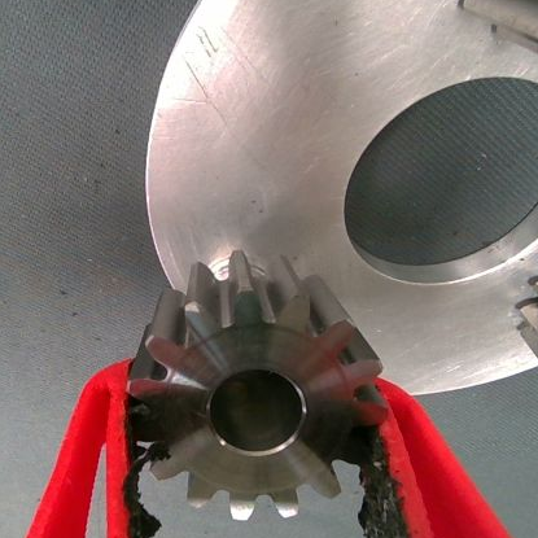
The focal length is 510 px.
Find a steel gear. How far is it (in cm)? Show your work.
Location: (258, 397)
Endpoints: (188, 493), (319, 281)
Size in pixels = √((319 - 188)² + (493 - 281)²) = 249 px
Actual size ≈ 4.2 cm
Depth = focal length · actual size / size in pixels = 510 · 4.2 / 249 = 8.6 cm
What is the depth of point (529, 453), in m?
0.180
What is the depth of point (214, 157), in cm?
11.0
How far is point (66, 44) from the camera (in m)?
0.100
